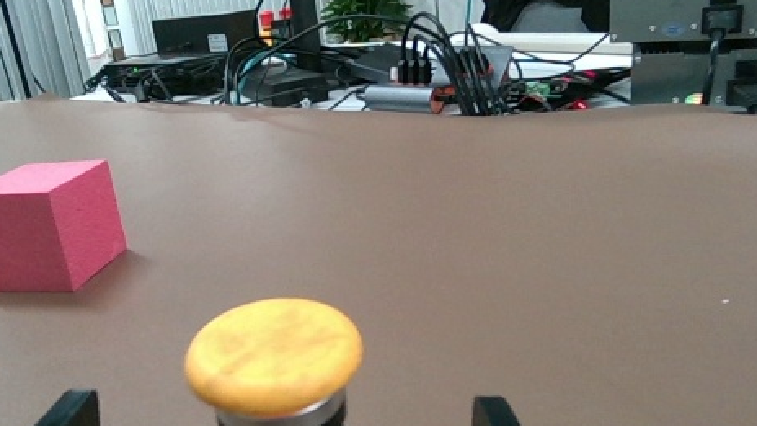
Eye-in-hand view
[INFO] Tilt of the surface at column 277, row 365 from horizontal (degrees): 5
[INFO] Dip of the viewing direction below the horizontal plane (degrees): 21
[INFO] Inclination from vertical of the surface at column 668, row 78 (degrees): 3
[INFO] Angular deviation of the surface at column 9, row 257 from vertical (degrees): 1
